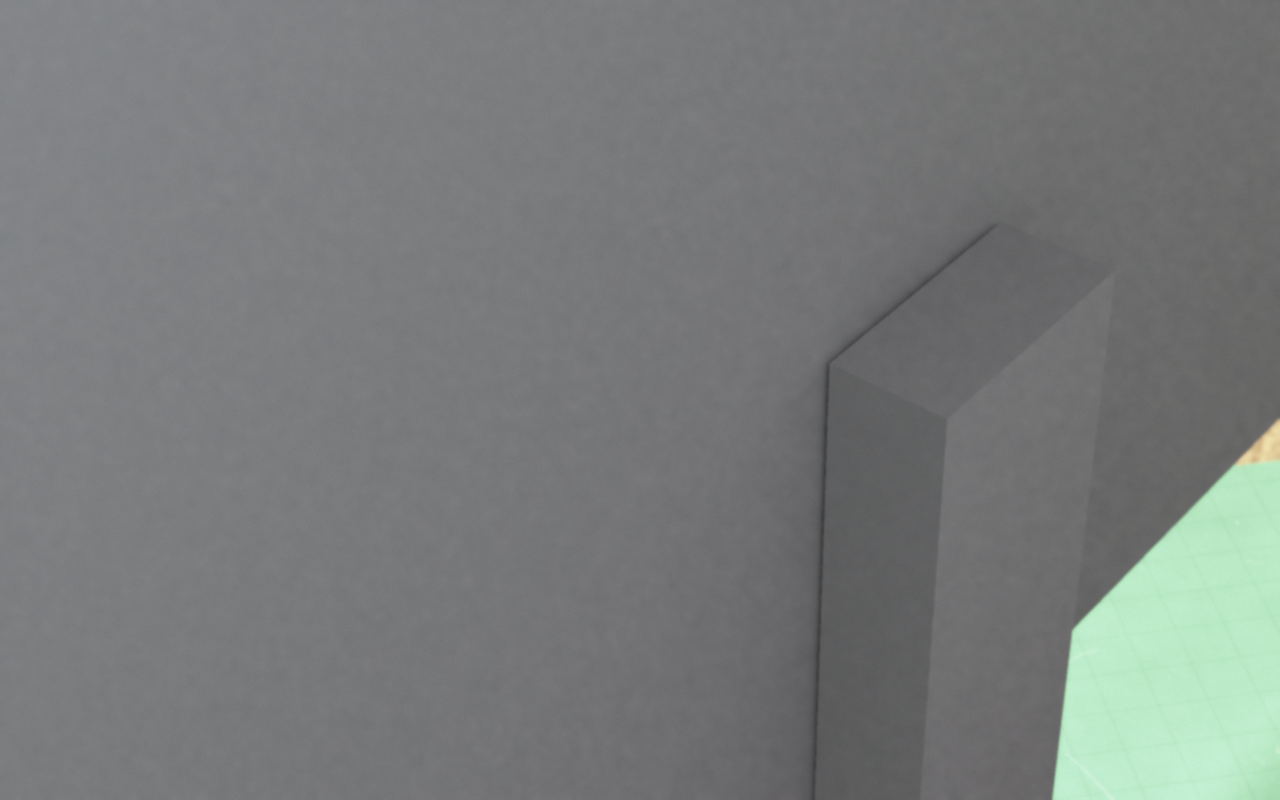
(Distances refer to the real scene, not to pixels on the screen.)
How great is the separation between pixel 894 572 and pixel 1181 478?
0.178m

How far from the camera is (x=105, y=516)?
324mm

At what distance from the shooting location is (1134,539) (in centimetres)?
62.3

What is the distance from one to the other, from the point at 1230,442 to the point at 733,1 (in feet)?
0.987

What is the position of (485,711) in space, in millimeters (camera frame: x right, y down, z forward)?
(-25, 50, 415)

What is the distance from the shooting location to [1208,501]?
2.791 ft

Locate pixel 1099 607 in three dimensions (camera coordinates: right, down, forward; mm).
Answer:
(144, 65, 813)

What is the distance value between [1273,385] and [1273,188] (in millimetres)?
73

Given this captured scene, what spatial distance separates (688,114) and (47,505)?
0.409 ft

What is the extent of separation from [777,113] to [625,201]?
3.8 cm

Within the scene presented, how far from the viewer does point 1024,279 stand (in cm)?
47.7

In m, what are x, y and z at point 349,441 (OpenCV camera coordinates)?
(-0.040, 0.006, 0.358)

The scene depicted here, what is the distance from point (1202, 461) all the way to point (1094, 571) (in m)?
0.050

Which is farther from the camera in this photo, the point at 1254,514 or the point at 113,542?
the point at 1254,514

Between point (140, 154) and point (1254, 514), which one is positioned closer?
point (140, 154)

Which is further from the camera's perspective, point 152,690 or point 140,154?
point 152,690

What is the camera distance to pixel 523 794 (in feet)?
1.430

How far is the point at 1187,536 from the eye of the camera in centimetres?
83.8

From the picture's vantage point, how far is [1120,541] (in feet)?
2.021

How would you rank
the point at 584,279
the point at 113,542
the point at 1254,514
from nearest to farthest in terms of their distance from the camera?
the point at 113,542 → the point at 584,279 → the point at 1254,514

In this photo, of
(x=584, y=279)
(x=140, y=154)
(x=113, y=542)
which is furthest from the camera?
(x=584, y=279)

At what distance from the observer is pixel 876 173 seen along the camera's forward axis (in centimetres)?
44.8

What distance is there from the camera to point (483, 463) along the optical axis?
1.268 feet
